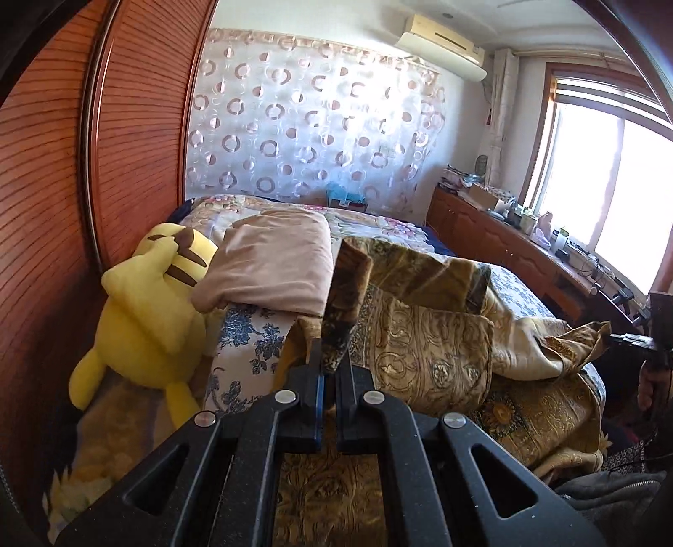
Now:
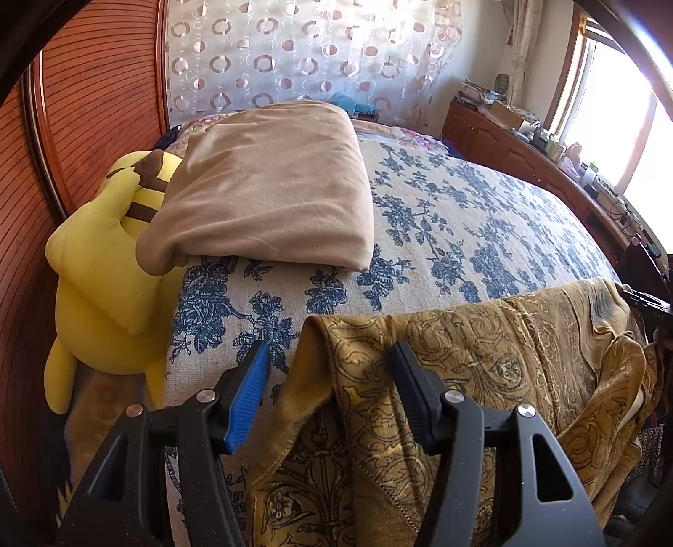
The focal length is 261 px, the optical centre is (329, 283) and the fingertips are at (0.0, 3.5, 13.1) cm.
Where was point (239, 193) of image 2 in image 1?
[259, 272]
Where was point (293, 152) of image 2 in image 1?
[289, 251]
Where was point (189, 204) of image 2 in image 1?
[230, 274]
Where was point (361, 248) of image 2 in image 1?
[321, 306]
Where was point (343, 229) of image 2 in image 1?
[313, 296]
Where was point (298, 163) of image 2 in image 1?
[291, 258]
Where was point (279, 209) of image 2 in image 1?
[280, 283]
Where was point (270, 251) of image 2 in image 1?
[274, 304]
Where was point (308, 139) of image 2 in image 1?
[298, 243]
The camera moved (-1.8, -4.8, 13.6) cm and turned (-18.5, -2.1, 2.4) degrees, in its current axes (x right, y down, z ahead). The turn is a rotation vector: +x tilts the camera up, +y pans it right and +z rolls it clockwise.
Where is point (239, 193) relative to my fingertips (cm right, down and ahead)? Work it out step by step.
Same point in image 1: (259, 272)
Lens distortion: too large to triangulate
Estimated depth: about 15.6 cm
Right of the camera: about -5.9 cm
Down from the camera: about -5.9 cm
Offset = (right, down, depth) - fingertips = (-5.9, -5.9, 15.6) - (0.0, 3.5, 13.1) = (-5.9, -9.4, 2.5) cm
Between the fingers? no
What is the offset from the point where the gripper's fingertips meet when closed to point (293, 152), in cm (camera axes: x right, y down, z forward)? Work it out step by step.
Same point in image 1: (289, 251)
Lens distortion: too large to triangulate
Estimated depth: about 18.5 cm
Right of the camera: about -2.8 cm
Down from the camera: about -10.3 cm
Offset = (right, down, depth) - fingertips = (-2.8, -10.3, 18.5) - (0.0, 3.5, 13.1) = (-2.8, -13.8, 5.4) cm
Between the fingers? no
